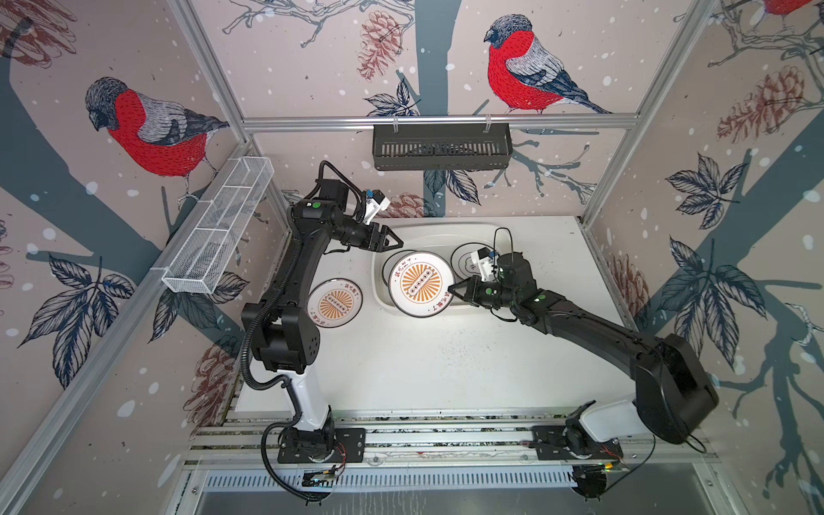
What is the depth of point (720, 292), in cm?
69.1
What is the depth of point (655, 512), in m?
0.68
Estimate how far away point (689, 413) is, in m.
0.43
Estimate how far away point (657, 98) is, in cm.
87.4
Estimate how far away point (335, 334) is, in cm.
93.1
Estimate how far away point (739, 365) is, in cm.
65.4
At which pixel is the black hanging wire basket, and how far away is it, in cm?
(413, 146), 108.0 cm
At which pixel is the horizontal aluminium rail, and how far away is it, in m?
(188, 119), 0.771 m
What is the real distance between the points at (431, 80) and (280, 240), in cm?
82.1
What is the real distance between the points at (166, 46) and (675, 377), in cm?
119.9
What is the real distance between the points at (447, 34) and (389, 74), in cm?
18.3
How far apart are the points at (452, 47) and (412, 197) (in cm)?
51.7
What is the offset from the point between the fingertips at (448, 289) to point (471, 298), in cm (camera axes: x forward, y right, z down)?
-10.4, 4.2, 0.7
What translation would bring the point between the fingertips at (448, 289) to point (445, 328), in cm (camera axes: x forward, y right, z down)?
12.5, 0.0, 13.4
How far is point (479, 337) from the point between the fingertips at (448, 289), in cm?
21.2
